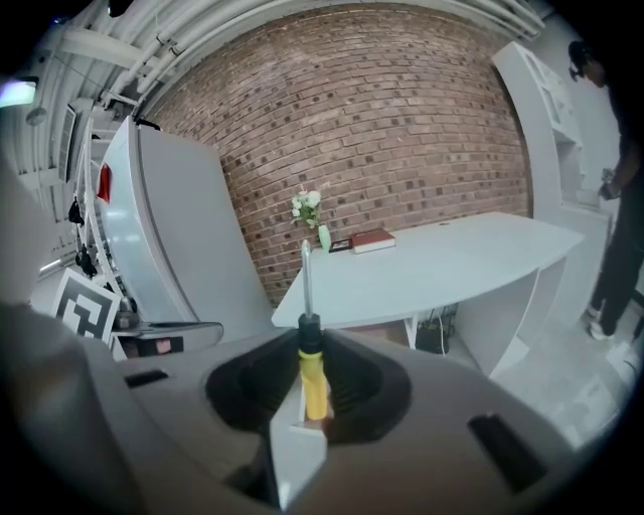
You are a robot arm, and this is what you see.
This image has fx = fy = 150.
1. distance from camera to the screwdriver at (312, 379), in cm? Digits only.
10.4
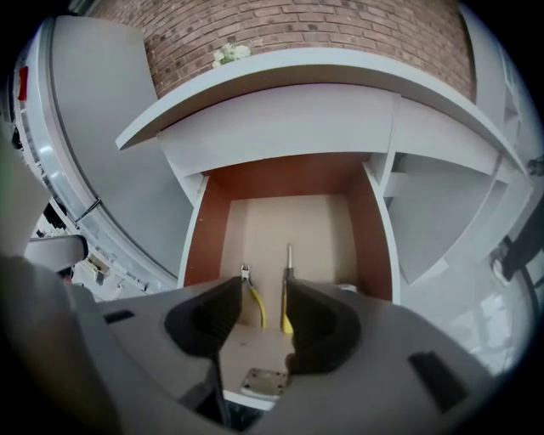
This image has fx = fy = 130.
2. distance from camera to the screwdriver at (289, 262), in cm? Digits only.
23.6
